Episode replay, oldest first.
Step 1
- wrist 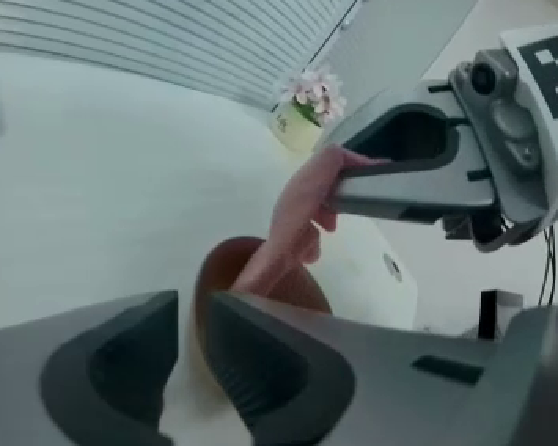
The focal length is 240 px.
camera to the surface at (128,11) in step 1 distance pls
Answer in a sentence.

The camera sees the surface at (128,11) in step 1 at a depth of 8.6 inches.

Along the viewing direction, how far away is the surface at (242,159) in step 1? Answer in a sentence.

As far as I can tell, the surface at (242,159) in step 1 is 14.0 inches from the camera.

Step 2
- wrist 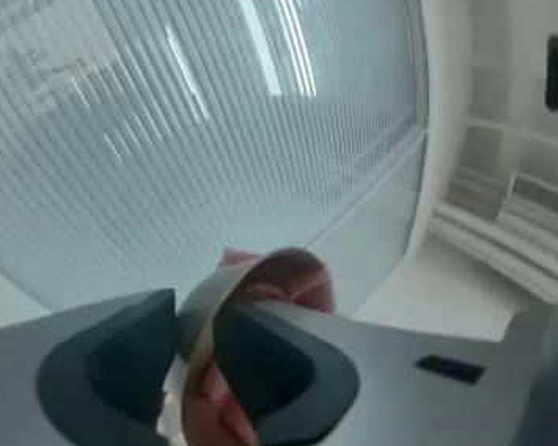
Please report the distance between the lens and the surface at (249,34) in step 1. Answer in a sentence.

The distance between the lens and the surface at (249,34) in step 1 is 15.8 inches.

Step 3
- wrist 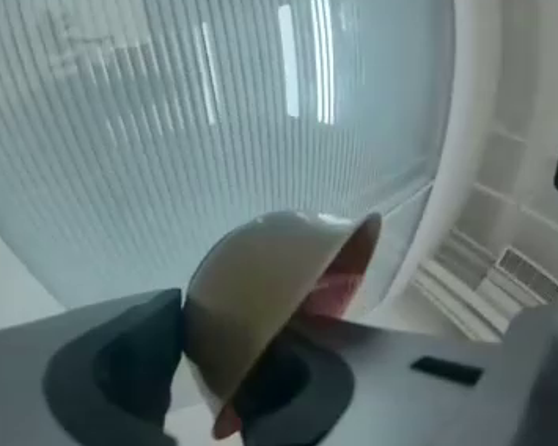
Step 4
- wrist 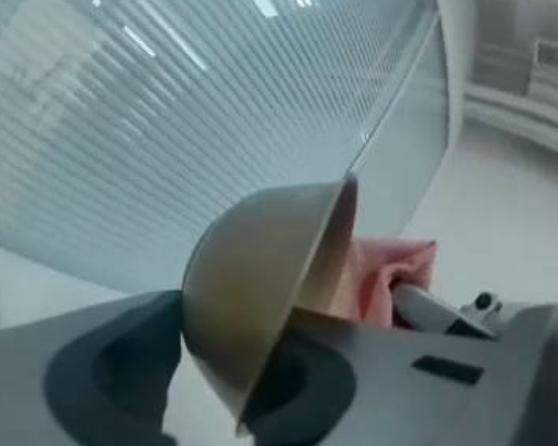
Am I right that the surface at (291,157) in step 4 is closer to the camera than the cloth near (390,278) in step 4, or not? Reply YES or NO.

NO.

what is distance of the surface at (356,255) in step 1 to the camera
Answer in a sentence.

Seen from the camera, the surface at (356,255) in step 1 lies at a depth of 16.5 inches.

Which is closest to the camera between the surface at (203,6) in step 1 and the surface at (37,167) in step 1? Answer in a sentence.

Looking at the surface at (203,6) in step 1 and the surface at (37,167) in step 1, the camera sits closer to the surface at (37,167) in step 1.

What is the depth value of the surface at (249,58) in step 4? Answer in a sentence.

Looking through the camera, the surface at (249,58) in step 4 is about 15.3 inches away.

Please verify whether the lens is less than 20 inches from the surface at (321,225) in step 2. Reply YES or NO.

NO.

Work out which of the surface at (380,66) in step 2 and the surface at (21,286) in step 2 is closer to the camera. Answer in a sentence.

Of the surface at (380,66) in step 2 and the surface at (21,286) in step 2, the one in front from the camera's view is the surface at (21,286) in step 2.

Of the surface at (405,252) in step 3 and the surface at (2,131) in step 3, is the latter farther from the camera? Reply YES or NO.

NO.

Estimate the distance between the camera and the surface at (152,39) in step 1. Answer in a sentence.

Measured from the camera, the surface at (152,39) in step 1 is 11.3 inches away.

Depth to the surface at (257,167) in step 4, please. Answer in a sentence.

The depth of the surface at (257,167) in step 4 is 21.1 inches.

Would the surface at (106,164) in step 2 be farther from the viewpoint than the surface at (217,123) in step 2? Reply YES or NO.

NO.

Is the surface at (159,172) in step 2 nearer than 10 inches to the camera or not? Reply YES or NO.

NO.

